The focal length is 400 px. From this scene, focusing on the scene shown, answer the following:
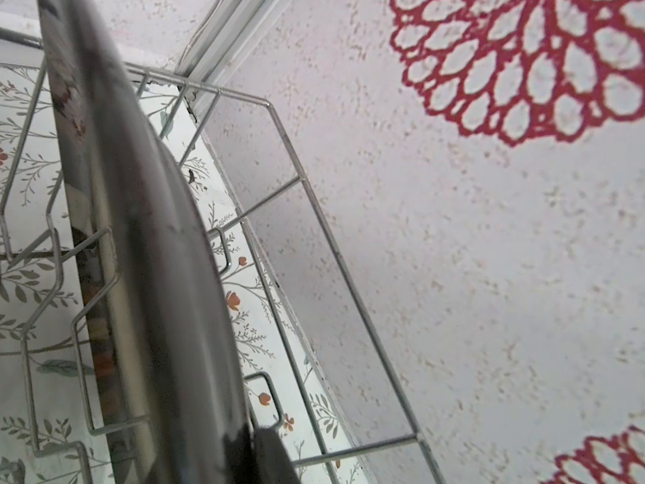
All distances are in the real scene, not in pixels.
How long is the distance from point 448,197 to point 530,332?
11.3 cm

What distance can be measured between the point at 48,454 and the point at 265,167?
33.1 cm

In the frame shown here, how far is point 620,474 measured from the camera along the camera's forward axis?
34.6 centimetres

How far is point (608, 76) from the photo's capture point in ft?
1.011

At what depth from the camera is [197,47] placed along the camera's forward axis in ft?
1.386

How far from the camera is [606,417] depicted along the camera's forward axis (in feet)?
1.128

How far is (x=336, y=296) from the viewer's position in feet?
1.415

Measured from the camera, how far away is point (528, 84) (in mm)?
327

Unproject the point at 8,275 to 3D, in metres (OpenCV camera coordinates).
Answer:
(-0.182, 0.019, 0.197)

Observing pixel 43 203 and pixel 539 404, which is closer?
pixel 43 203

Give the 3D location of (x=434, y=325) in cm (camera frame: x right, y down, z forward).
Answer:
(9.2, 6.7, 38.9)

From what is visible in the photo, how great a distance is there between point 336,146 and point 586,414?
272mm

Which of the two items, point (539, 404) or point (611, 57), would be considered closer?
point (611, 57)

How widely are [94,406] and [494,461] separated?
32.9 centimetres

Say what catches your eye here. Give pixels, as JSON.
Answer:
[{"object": "dark glossy plate", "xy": [127, 198]}]

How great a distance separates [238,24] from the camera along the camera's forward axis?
15.99 inches

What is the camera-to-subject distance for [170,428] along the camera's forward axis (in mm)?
63

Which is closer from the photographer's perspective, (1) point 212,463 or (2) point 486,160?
(1) point 212,463
